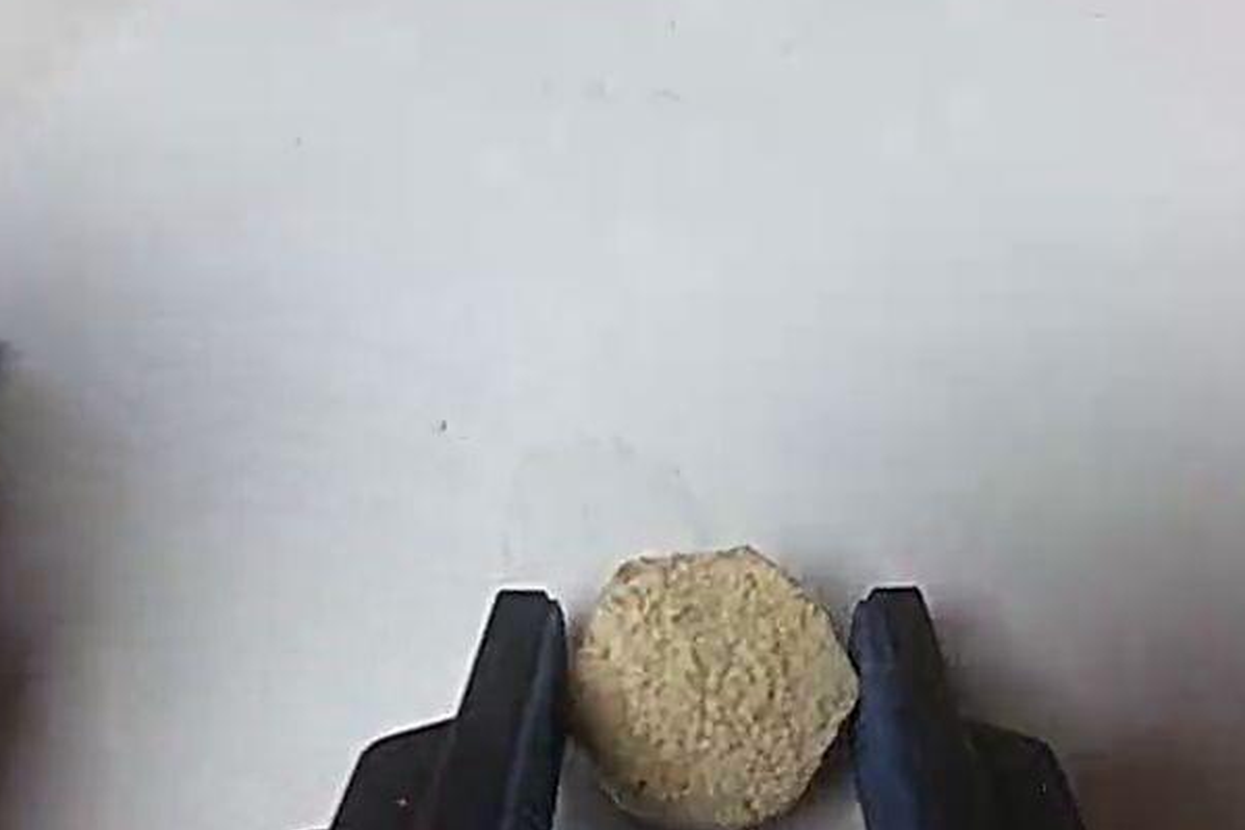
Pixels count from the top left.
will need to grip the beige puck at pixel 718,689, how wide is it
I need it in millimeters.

~25 millimeters

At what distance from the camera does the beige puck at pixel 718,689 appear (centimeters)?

~11 centimeters

